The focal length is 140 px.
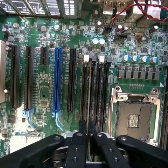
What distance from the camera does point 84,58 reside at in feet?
0.60

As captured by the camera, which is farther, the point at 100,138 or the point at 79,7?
the point at 79,7

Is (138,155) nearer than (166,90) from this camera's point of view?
Yes

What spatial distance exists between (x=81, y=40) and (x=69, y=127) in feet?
0.42

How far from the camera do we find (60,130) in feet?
0.66

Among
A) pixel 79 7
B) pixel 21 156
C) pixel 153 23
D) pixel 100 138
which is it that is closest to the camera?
pixel 21 156

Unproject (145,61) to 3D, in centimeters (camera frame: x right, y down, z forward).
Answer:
(8.6, -3.2, 19.7)

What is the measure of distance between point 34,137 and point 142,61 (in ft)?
0.62

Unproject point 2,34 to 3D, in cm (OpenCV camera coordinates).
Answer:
(-11.4, -7.0, 18.7)

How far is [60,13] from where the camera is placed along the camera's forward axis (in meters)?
0.18

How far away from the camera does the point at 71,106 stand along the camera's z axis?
19.5 centimetres

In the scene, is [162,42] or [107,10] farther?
[162,42]

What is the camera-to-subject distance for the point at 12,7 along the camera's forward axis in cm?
16.7

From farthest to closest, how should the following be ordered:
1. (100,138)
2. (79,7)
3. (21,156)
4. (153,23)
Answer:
(153,23) > (79,7) > (100,138) > (21,156)

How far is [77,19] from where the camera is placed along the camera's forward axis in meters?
0.20

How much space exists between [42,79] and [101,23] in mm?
111

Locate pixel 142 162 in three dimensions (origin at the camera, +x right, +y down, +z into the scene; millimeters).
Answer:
(37, 51, 90)

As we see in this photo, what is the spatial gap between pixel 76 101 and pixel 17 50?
0.11 meters

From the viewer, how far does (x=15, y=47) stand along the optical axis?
182 millimetres

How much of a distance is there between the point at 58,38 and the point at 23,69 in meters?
0.07

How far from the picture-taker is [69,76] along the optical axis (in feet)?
0.64

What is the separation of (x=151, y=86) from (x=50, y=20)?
17.5cm

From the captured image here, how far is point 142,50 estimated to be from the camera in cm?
20.3
